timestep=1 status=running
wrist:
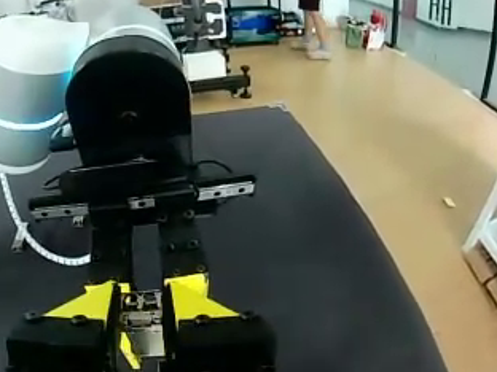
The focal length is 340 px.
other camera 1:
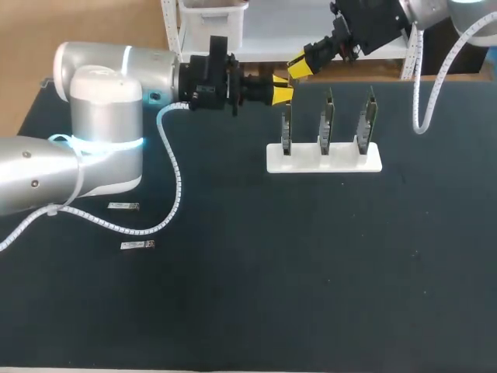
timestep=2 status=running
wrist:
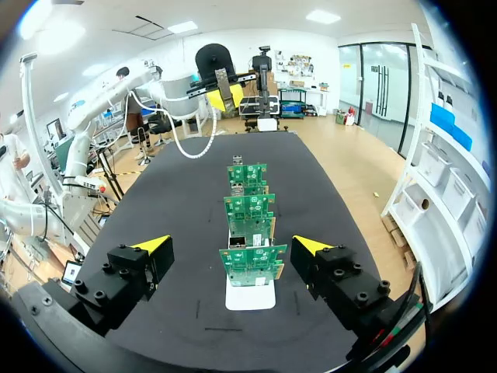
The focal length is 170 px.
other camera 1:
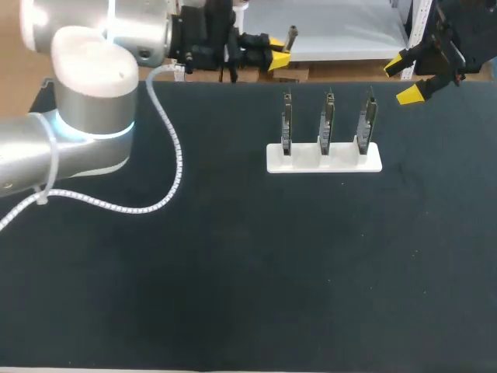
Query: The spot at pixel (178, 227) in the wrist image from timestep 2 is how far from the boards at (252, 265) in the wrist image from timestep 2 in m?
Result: roughly 0.25m
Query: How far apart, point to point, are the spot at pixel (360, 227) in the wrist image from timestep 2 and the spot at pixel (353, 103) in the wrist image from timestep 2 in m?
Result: Looks like 3.76m.
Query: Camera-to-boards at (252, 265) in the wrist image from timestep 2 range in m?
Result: It's 0.16m away.
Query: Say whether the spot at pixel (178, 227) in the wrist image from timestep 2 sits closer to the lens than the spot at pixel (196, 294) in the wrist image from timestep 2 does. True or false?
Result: False
